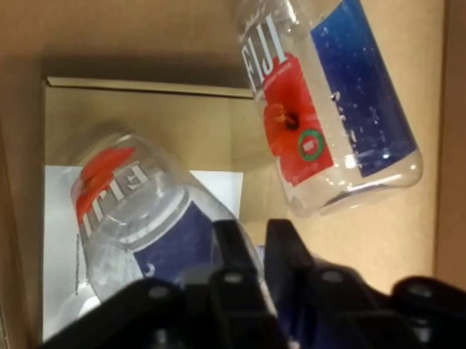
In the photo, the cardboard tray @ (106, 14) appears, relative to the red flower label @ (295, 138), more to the left.
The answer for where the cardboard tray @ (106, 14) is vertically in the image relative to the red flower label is up.
